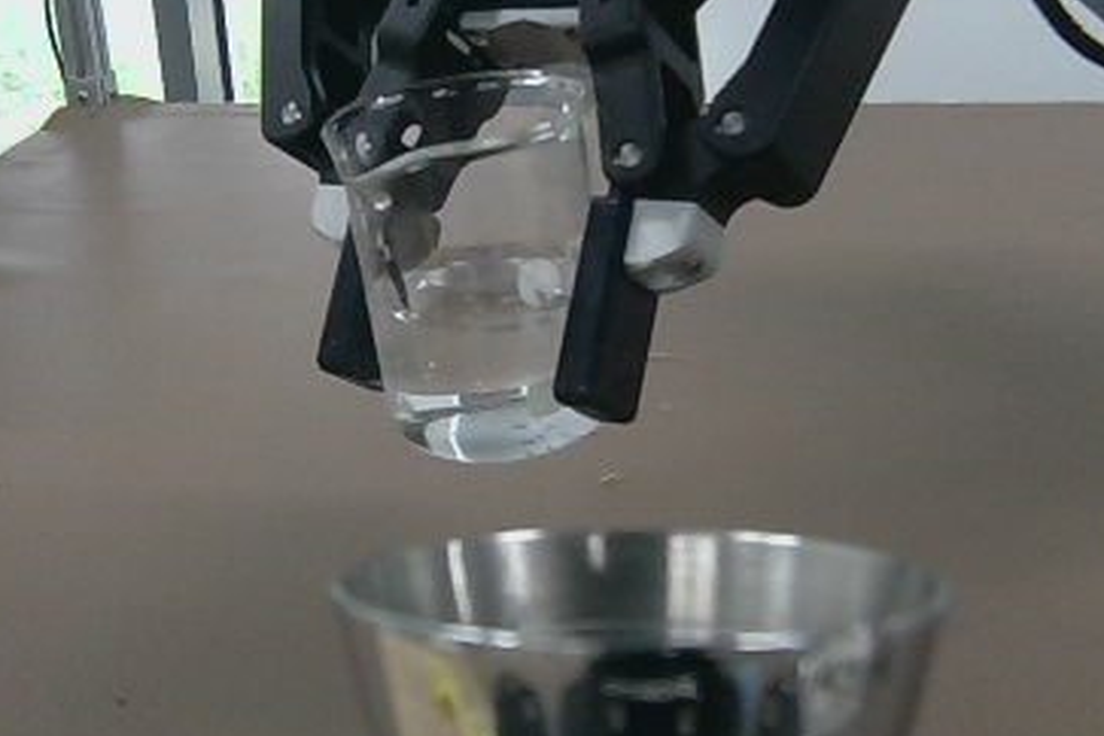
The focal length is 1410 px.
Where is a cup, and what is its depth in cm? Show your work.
Position in the image: (463, 168)
Endpoints: (452, 80), (515, 458)
Span in the image = √((515 - 452)² + (458 - 80)²) = 383 px
Actual span ≈ 7.6 cm
Distance from the camera = focal length × actual span / span in the image = 1410 × 7.6 / 383 = 28.0 cm
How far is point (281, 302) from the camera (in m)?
0.772
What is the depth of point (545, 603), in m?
0.202
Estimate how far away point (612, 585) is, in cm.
20.7
